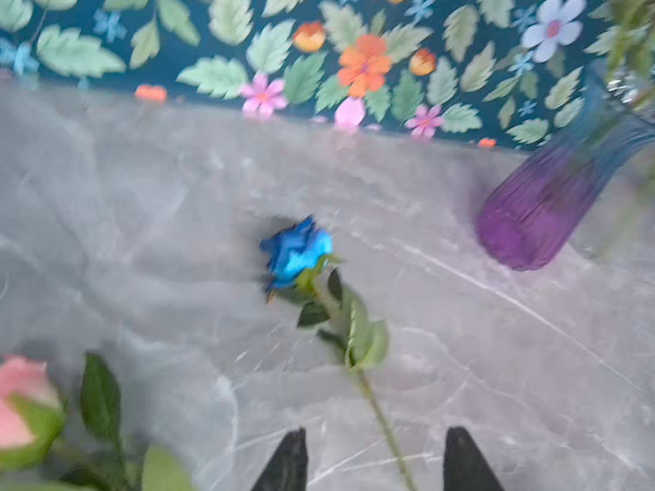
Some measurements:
Is it accurate to tell a viewer of this photo that the pink rose at 0,411 sits on the left side of the blue rose at 296,246?
yes
With only the camera's flash as light, would the pink rose at 0,411 receive more flash light than the blue rose at 296,246?
yes
Suppose a robot labels objects in order along a horizontal pass, and the blue rose at 296,246 gets an earlier label than the pink rose at 0,411. Did it start at the right or left?
right
